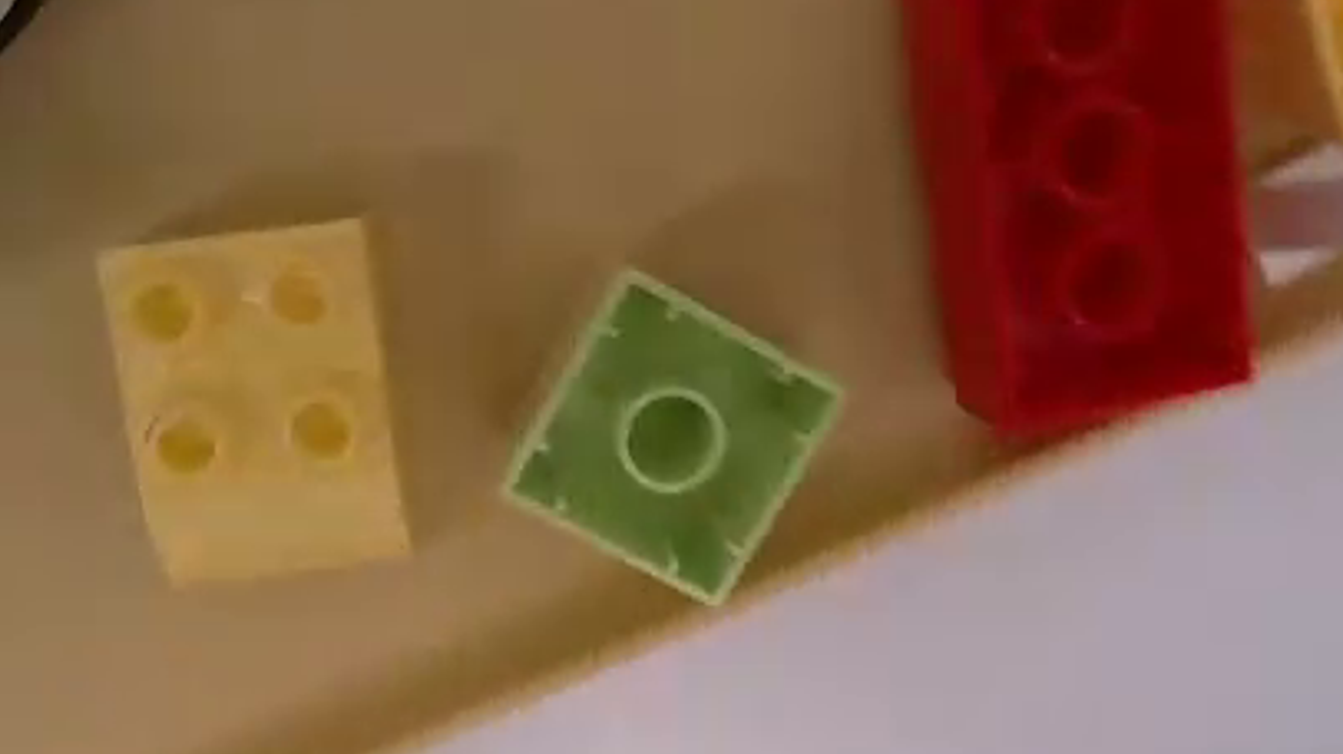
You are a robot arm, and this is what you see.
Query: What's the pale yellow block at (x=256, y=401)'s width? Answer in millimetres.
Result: 33mm
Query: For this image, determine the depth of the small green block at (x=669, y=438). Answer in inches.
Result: It's 6.6in away.
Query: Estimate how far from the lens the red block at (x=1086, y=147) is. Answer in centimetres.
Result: 15.9cm or so.
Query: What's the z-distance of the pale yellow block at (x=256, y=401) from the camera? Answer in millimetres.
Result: Roughly 162mm from the viewpoint.
